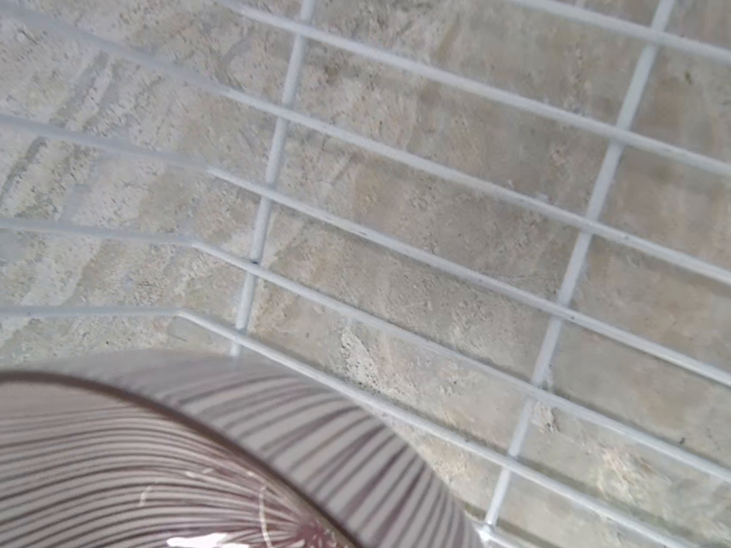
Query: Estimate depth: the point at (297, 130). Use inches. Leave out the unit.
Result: 9.5
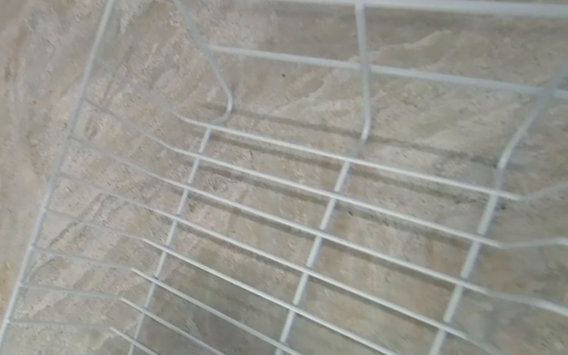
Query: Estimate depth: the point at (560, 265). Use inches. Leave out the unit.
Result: 11.0
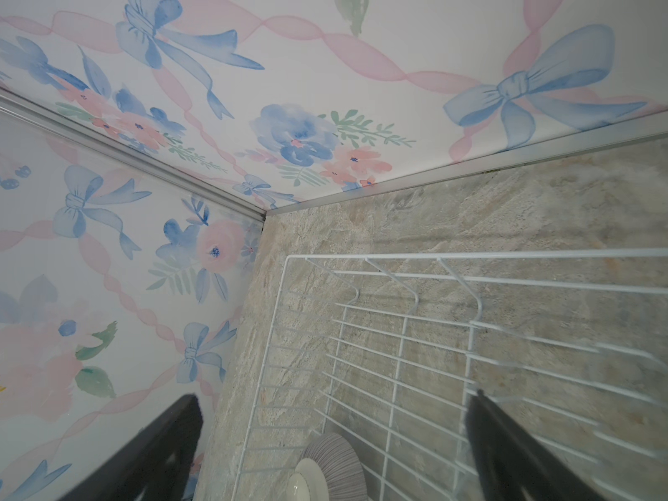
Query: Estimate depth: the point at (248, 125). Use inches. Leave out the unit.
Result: 18.0
